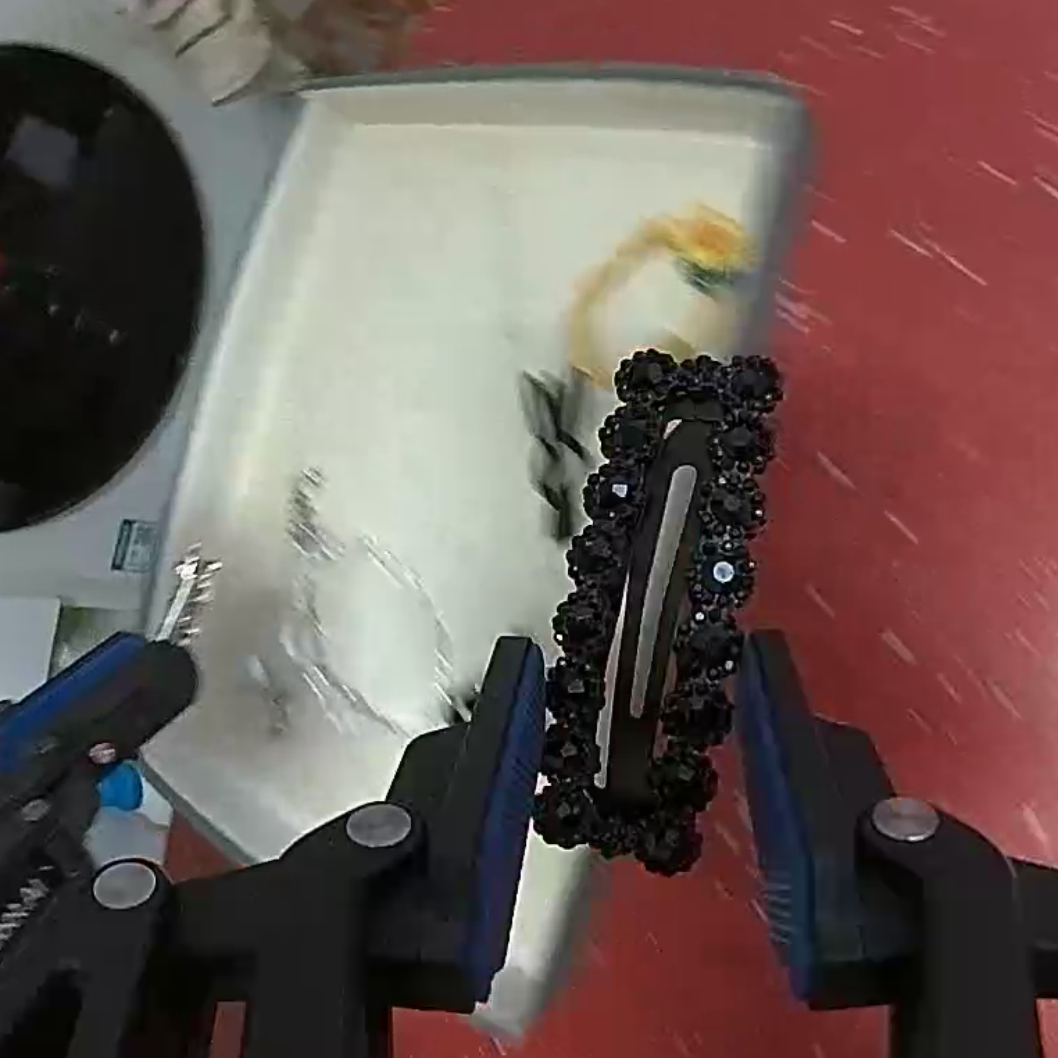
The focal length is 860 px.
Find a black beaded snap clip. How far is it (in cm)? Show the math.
Position in the image: (660, 563)
Endpoints: (612, 856), (693, 358)
Apparent size = sqrt((693 - 612)^2 + (856 - 358)^2) = 505 px
Real size ≈ 7.9 cm
Depth = focal length * real size / apparent size = 860 * 7.9 / 505 = 13.5 cm
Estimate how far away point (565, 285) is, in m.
0.274
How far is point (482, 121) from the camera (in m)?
0.301
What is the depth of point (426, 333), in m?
0.295
